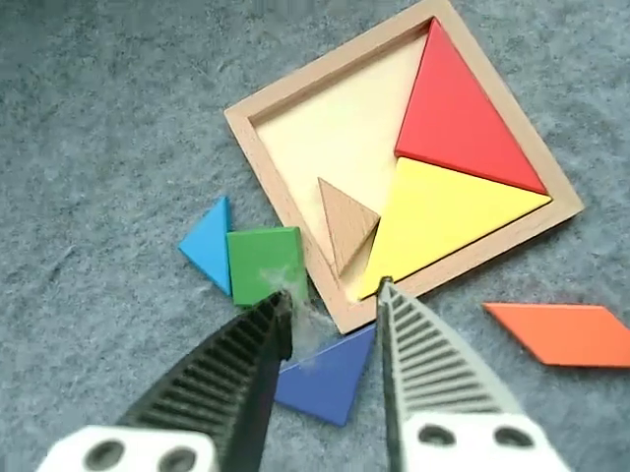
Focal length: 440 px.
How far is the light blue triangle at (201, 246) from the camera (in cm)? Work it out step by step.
Actual size ≈ 2.2 cm
Endpoints: (179, 246), (226, 246)
Size in pixels = 226 − 179 = 47 px
Distance = focal length × actual size / size in pixels = 440 × 2.2 / 47 = 20.6 cm
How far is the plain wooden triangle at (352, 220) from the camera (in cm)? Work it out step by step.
Actual size ≈ 2.3 cm
Endpoints: (328, 226), (378, 215)
Size in pixels = √((378 − 328)² + (226 − 215)²) = 51 px
Distance = focal length × actual size / size in pixels = 440 × 2.3 / 51 = 19.8 cm
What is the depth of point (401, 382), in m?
0.087
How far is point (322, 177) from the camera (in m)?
0.213
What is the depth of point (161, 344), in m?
0.213
